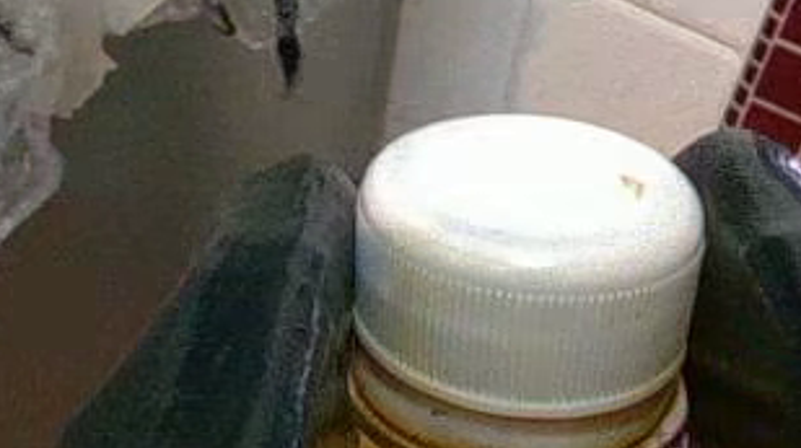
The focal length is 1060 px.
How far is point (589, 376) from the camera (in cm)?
7.7
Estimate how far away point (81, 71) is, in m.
0.397
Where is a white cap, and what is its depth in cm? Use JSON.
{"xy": [527, 244], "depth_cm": 7.5}
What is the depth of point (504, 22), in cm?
86.0
